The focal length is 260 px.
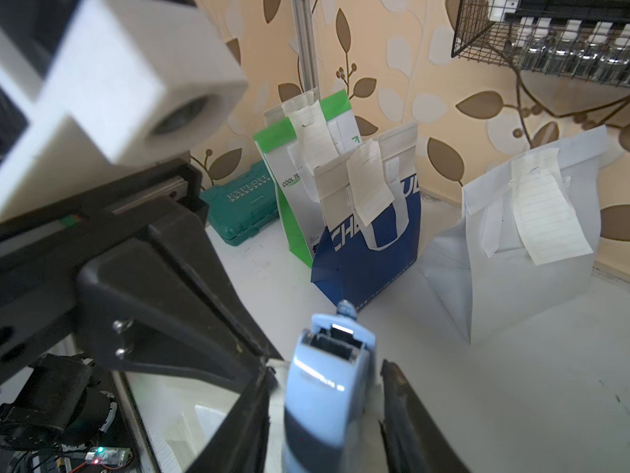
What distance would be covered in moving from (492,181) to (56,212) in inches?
15.73

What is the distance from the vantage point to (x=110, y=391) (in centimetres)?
45.1

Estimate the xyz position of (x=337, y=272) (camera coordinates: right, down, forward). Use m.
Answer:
(0.036, 0.053, 0.416)

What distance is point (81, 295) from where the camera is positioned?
0.334 feet

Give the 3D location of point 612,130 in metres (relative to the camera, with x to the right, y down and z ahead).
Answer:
(0.465, -0.154, 0.395)

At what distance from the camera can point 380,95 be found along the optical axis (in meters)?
0.642

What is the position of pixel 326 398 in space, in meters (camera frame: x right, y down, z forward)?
(0.004, 0.051, 0.091)

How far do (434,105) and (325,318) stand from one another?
59.3 centimetres

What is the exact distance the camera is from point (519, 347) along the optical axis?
1.347ft

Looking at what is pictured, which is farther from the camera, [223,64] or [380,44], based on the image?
[380,44]

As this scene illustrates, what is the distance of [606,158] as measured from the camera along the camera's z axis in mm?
418

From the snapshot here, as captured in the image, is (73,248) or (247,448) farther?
(73,248)

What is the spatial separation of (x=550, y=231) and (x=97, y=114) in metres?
0.457

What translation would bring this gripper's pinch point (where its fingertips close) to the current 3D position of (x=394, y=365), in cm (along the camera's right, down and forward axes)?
(2.5, -0.7, -0.3)

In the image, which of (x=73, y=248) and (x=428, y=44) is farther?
(x=428, y=44)

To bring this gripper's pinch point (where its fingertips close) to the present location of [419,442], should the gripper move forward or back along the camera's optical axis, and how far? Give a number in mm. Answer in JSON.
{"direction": "back", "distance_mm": 32}

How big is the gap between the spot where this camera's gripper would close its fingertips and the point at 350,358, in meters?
0.012

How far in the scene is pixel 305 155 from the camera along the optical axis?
18.18 inches

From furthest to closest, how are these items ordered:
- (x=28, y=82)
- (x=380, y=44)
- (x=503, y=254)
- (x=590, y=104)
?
(x=380, y=44)
(x=590, y=104)
(x=503, y=254)
(x=28, y=82)

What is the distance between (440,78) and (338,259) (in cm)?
41.8

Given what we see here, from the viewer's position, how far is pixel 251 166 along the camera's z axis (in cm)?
77.3

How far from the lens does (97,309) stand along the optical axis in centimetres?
10.5

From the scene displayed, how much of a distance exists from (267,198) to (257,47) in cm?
34.9

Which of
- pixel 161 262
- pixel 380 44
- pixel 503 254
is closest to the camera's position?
pixel 161 262

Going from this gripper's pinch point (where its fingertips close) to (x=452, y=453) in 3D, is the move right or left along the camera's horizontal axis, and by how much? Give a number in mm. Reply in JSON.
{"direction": "right", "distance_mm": 28}

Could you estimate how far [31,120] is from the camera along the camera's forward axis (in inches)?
2.34

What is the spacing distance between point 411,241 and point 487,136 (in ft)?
0.828
